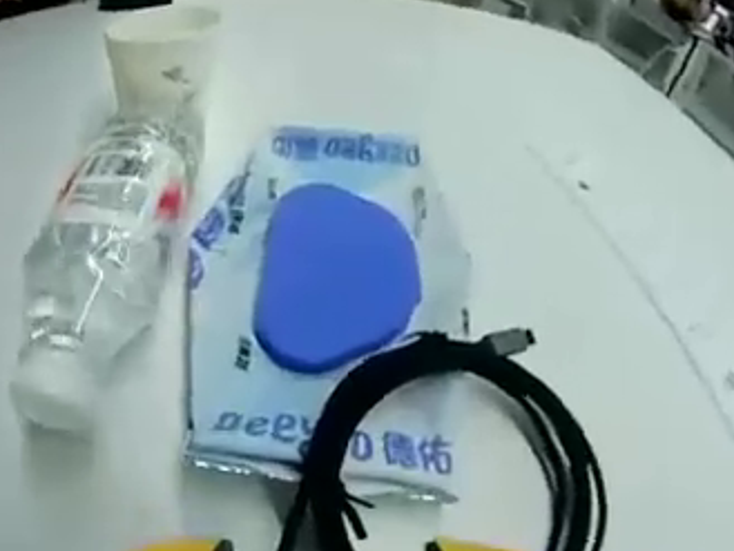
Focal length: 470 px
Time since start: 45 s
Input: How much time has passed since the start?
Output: 45 seconds have passed since the start.
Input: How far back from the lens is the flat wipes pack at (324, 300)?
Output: approx. 20.7 cm
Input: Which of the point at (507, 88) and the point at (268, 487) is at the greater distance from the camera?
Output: the point at (507, 88)
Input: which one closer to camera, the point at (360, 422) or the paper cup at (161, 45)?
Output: the point at (360, 422)
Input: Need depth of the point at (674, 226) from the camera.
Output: approx. 38.9 cm
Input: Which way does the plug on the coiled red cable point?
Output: The cable is black; its plug points right.
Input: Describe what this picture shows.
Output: A clear plastic bottle, a paper cup, a pack with a blue lid and a coiled black cable are on a white tabletop.
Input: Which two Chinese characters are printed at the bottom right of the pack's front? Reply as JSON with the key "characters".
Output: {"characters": "德佑"}
